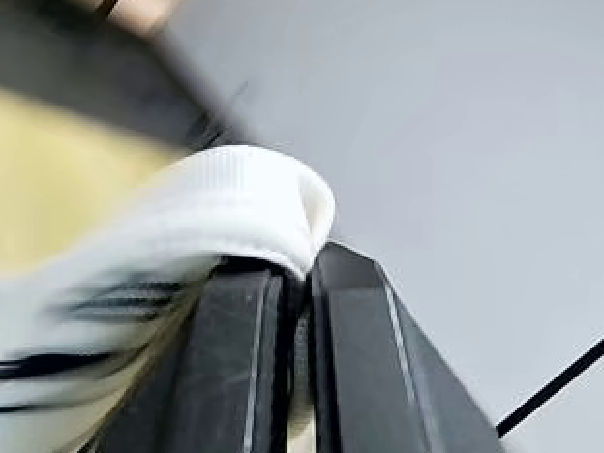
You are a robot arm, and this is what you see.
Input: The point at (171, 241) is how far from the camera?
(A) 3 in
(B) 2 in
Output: A
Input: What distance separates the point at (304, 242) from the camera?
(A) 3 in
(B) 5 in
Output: A
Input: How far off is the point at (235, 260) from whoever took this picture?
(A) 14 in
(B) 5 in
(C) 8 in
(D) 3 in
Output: D
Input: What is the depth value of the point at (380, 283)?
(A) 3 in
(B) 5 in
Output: A
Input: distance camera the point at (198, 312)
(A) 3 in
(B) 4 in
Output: A
